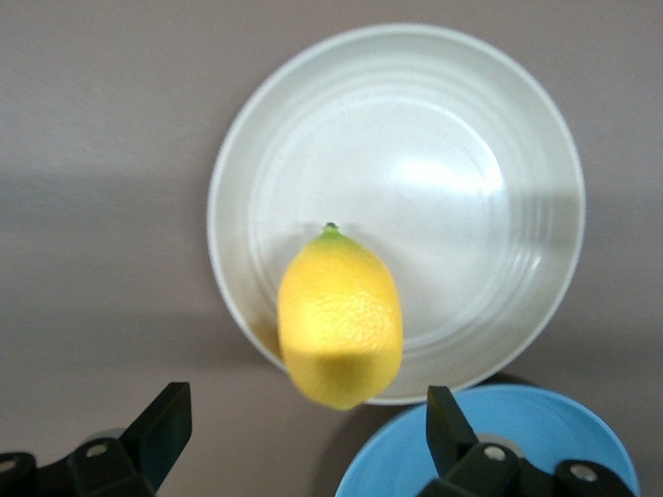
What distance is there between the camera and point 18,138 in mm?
209

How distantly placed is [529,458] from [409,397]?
0.104 meters

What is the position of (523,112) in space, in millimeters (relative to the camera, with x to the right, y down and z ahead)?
(98, -73, 206)

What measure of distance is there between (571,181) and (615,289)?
85 millimetres

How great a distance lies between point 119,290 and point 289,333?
0.111 metres

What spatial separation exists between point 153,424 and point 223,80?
169 mm

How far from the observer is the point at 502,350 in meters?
0.228

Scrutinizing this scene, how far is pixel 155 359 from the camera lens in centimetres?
23.7

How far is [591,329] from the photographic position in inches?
9.88

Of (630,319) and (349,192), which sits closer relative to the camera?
(349,192)

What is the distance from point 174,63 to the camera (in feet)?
0.681

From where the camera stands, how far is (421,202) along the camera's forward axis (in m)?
0.222

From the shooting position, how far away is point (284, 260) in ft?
0.729

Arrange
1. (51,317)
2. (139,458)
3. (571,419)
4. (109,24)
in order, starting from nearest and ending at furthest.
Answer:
(139,458)
(109,24)
(51,317)
(571,419)

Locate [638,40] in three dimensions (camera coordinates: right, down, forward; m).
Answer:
(0.167, -0.117, 0.219)

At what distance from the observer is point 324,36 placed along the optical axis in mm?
210

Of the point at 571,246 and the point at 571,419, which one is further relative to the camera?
the point at 571,419

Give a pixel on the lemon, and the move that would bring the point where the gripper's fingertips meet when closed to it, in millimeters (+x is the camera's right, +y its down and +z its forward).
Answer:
(340,320), offset (13, -32, 14)
